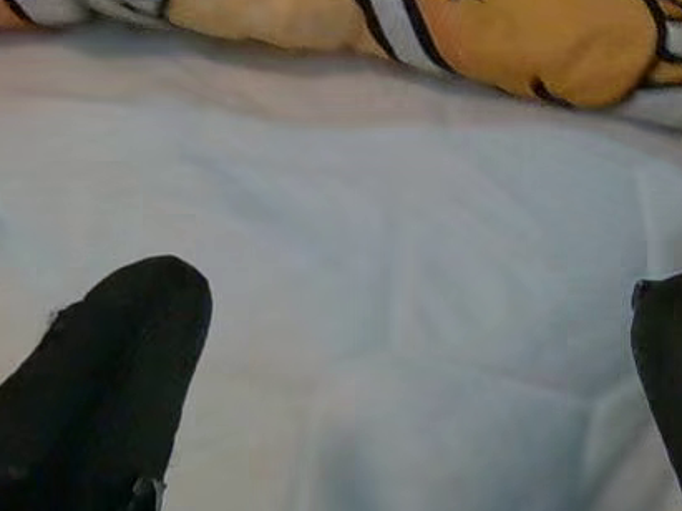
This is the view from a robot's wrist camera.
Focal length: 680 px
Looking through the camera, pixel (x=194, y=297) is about ten centimetres away.
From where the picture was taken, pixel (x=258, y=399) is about twenty-five centimetres away.
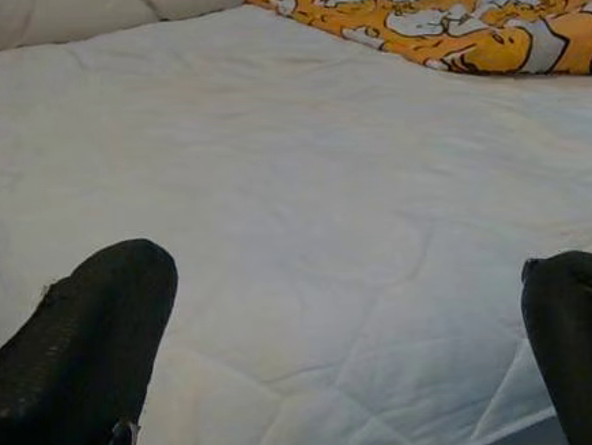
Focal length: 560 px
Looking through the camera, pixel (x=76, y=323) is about seven centimetres away.
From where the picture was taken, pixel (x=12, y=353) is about seven centimetres away.
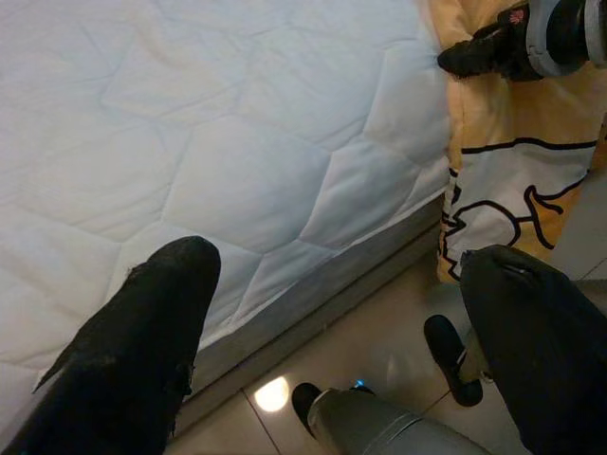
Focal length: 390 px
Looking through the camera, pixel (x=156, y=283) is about seven centimetres away.
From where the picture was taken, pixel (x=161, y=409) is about seven centimetres away.
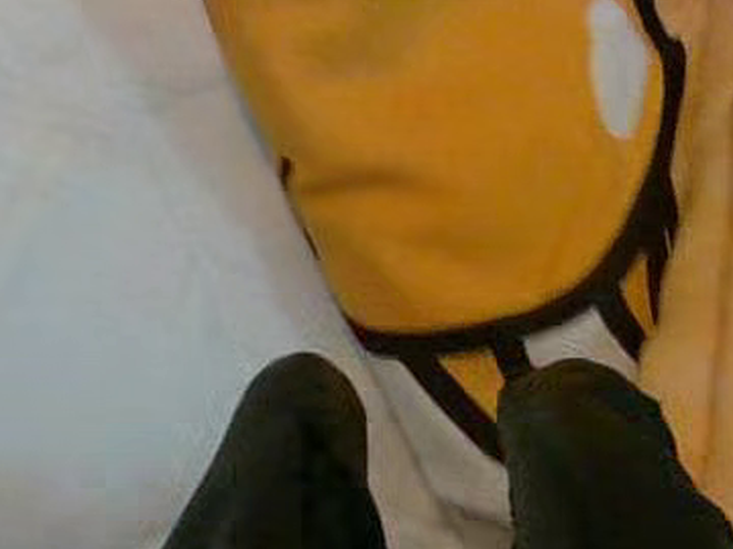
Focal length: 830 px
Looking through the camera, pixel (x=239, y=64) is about eighteen centimetres away.
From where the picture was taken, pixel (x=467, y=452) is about fifteen centimetres away.
